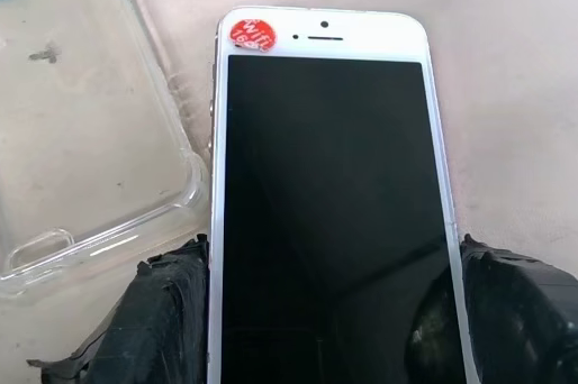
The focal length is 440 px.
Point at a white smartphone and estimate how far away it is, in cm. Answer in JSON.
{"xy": [312, 340], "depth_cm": 9.1}
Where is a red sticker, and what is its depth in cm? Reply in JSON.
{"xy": [249, 34], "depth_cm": 11.8}
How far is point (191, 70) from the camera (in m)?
0.128
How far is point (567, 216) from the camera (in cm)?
11.2
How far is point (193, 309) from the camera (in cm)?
8.2
